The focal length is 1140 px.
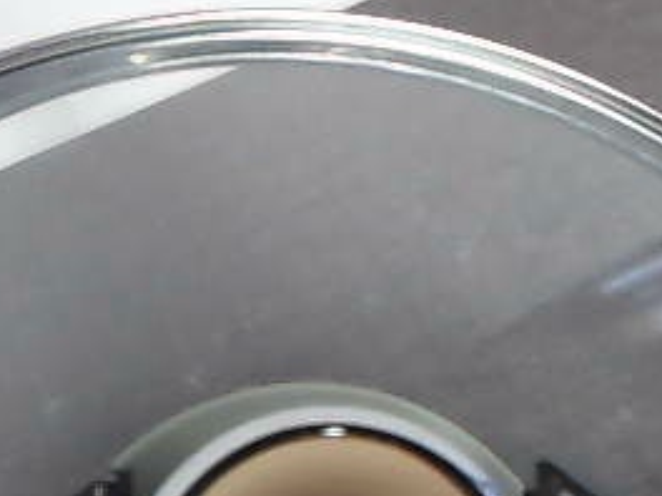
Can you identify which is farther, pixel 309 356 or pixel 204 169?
pixel 204 169

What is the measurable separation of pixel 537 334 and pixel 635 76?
0.775 ft

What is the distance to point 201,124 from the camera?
2.423 feet

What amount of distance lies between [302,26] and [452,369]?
45.7 centimetres

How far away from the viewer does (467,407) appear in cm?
61.1

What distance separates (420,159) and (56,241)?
230 mm

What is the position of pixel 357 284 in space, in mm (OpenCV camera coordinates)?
(15, 21, 659)

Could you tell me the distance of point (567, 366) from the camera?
24.25 inches

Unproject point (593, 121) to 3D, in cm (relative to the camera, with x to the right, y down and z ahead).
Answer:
(4.5, -2.2, 19.4)

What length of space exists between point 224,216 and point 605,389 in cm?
24.9

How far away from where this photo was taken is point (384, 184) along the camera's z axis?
69.3 cm

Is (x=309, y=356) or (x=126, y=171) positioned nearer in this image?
(x=309, y=356)

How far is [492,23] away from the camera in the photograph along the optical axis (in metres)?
0.818

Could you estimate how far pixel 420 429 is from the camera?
11.5cm

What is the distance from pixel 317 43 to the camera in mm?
186

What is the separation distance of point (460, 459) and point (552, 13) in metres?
0.742

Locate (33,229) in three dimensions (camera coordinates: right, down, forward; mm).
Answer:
(-186, -12, 712)

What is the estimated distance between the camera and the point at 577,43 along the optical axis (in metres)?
0.798

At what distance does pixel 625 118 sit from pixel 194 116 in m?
0.579

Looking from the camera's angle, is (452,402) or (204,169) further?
(204,169)

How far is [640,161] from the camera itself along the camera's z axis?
0.642 ft
